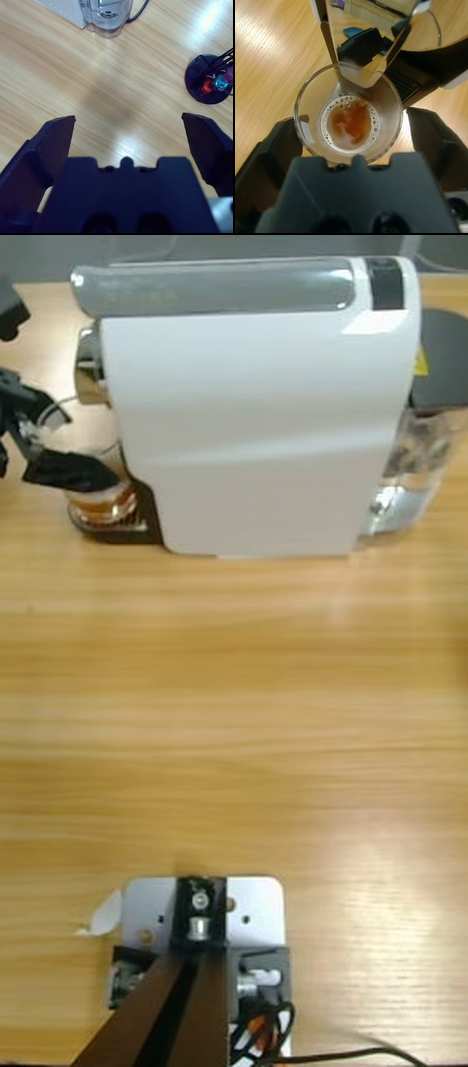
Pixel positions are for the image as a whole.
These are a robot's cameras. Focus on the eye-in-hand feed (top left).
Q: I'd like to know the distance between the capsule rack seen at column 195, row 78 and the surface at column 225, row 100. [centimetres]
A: 9.2
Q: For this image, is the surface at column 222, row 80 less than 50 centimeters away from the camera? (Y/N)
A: Y
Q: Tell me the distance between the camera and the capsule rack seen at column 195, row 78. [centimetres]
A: 30.1
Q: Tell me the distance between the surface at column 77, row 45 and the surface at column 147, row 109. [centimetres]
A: 19.6
